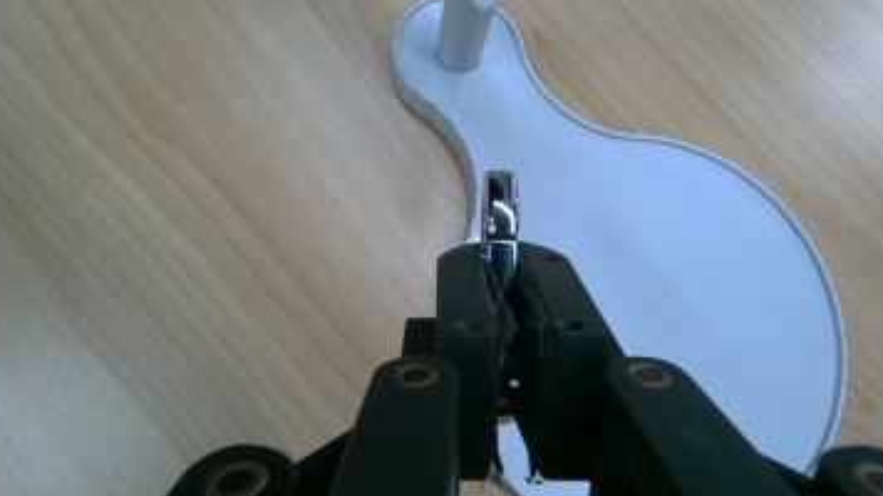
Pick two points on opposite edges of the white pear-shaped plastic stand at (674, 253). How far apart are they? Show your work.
Physical size ≈ 23.8 cm
Opposite edges: (394, 46), (844, 379)
Apparent size = sqrt((844 - 394)^2 + (379 - 46)^2) = 560 px
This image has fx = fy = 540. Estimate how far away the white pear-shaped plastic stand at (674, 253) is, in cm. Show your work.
Distance from the camera = focal length * physical size / apparent size = 540 * 23.8 / 560 = 22.9 cm
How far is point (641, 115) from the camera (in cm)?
25.5
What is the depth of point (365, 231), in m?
0.228
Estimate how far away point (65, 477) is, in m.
0.197
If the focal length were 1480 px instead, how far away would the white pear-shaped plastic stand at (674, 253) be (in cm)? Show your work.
Distance from the camera = focal length * physical size / apparent size = 1480 * 23.8 / 560 = 62.9 cm
